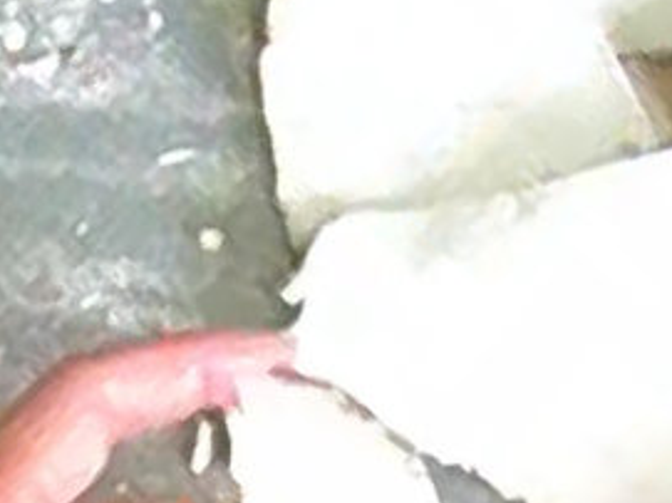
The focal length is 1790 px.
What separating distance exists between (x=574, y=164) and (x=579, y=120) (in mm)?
12

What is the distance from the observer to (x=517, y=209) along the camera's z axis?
427mm

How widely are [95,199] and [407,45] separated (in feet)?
0.29

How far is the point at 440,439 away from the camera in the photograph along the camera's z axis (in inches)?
16.12

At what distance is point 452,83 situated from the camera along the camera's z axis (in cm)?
44.4

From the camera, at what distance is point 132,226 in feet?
1.47

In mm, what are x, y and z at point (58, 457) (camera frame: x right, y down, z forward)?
(-50, 37, 326)

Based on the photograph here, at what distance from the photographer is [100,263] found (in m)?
0.44

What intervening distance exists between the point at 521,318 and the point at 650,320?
0.098 feet

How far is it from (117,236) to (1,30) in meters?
0.07

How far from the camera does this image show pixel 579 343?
413mm

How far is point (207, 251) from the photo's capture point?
17.40 inches

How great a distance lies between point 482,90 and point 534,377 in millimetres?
76

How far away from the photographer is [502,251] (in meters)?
0.42

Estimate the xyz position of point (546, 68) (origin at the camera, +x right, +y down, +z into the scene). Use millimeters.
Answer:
(52, -45, 441)

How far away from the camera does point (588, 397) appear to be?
0.41 meters

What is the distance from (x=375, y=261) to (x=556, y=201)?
0.149 feet

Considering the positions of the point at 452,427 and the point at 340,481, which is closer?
the point at 340,481

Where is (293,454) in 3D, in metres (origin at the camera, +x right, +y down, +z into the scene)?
(-0.008, 0.039, 0.346)
